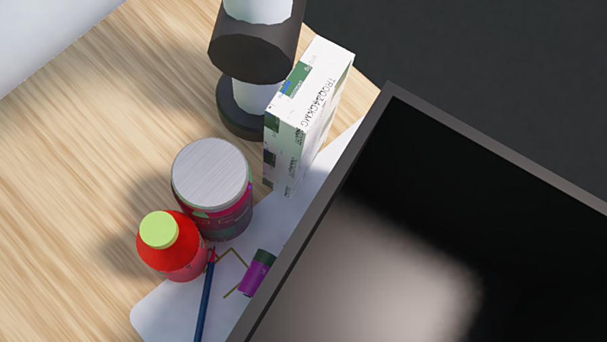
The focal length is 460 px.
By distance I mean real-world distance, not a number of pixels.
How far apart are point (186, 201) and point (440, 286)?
30.7 centimetres

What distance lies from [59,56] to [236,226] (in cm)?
33.4

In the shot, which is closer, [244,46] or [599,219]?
[599,219]

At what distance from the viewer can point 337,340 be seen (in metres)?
0.502

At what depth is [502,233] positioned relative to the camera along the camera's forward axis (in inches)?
17.88

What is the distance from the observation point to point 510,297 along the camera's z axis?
1.759 ft

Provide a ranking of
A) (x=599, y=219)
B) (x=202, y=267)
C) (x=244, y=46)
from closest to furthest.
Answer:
(x=599, y=219)
(x=244, y=46)
(x=202, y=267)

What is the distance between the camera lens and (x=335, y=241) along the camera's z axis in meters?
0.539

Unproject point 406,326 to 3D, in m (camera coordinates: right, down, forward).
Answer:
(0.114, 0.172, 0.514)

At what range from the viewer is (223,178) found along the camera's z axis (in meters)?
0.414

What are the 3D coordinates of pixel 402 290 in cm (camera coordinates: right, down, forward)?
(11.3, 13.5, 52.8)

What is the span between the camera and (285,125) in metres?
0.385

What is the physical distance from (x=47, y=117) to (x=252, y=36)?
0.322 metres

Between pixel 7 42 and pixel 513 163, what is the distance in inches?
14.36

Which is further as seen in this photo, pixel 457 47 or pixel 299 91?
pixel 457 47

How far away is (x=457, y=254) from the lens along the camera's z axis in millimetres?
548

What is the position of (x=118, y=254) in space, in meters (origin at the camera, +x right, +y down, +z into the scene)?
(-0.205, 0.092, 0.515)

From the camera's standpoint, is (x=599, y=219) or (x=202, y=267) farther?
(x=202, y=267)

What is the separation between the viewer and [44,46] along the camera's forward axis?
1.029 ft

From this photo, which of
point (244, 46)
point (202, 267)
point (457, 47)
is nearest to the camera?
point (244, 46)

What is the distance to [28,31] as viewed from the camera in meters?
0.301

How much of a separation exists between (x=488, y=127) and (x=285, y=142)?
2.216 feet

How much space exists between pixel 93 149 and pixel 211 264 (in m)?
0.201
